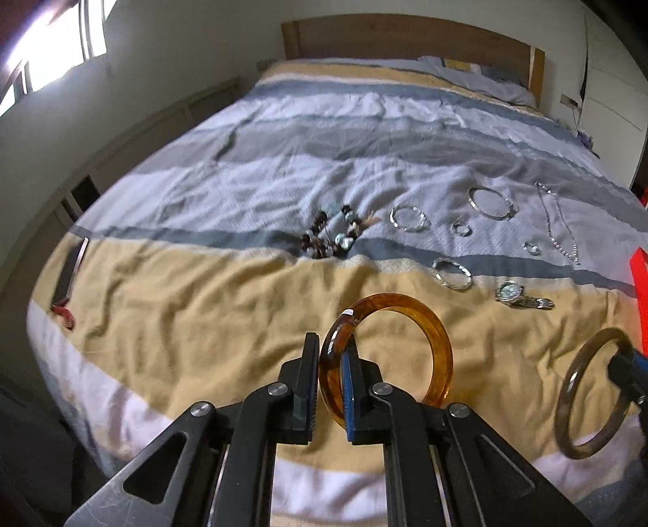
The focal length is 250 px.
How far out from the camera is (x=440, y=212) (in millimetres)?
256

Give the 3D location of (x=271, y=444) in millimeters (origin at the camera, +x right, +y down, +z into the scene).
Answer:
(-17, 48, 59)

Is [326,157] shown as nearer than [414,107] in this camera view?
Yes

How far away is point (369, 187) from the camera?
11.36 inches

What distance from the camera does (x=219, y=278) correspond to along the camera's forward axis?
22.1 cm

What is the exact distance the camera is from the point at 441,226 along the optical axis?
24.4 cm

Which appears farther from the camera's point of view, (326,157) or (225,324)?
(326,157)

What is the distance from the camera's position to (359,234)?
0.241 m

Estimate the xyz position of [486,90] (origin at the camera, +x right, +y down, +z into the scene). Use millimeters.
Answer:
(894, -1054, 906)

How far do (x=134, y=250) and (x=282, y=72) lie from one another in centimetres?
130.3

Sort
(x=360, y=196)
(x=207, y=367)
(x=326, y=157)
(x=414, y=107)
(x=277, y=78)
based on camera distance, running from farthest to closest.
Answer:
(x=277, y=78), (x=414, y=107), (x=326, y=157), (x=360, y=196), (x=207, y=367)

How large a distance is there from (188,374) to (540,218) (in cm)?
44.5

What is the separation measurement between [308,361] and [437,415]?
0.177ft

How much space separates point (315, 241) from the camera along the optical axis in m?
0.239

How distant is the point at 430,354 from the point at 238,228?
0.744 feet

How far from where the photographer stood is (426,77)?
3.025 ft

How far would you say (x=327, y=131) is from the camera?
435 millimetres
